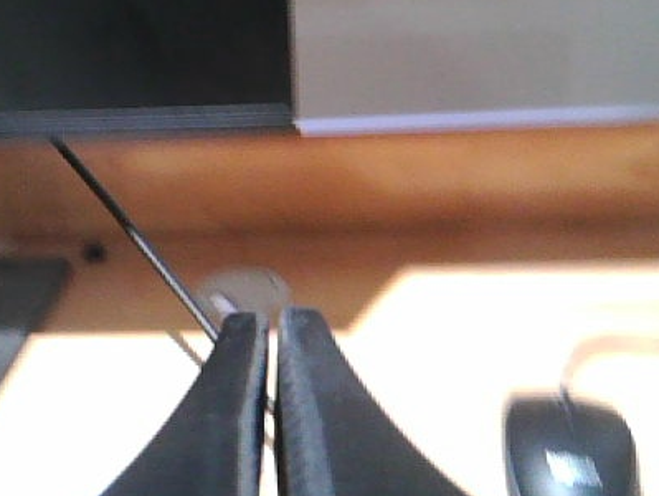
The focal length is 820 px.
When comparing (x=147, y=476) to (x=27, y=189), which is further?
(x=27, y=189)

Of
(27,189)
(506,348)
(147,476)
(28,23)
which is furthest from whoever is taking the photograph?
(27,189)

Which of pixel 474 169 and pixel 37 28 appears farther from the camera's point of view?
pixel 474 169

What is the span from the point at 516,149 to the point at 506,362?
19.4 cm

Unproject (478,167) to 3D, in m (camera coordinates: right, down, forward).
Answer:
(0.116, -0.063, 0.642)

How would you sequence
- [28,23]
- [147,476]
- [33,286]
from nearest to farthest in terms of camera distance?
[147,476], [28,23], [33,286]

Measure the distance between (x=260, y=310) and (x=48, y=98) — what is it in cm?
21.2

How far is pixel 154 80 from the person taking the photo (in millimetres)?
421

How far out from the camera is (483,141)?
2.078 ft

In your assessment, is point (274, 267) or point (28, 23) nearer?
point (28, 23)

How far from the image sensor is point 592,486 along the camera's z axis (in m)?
0.399

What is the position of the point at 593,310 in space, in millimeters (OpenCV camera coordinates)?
(172, 39, 557)

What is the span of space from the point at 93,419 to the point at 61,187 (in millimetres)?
240

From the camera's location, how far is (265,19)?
16.09 inches

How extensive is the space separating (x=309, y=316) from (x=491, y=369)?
16.06 inches

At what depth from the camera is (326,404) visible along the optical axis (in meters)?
0.088

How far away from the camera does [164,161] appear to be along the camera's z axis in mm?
630

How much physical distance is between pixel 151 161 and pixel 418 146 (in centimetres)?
20.9

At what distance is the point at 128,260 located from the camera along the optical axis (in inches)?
24.44

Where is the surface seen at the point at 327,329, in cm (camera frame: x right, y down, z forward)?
(0.0, 1.1, 11.3)

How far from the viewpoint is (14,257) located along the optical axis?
24.34 inches

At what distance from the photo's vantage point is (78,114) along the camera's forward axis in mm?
428

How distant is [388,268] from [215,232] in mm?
148
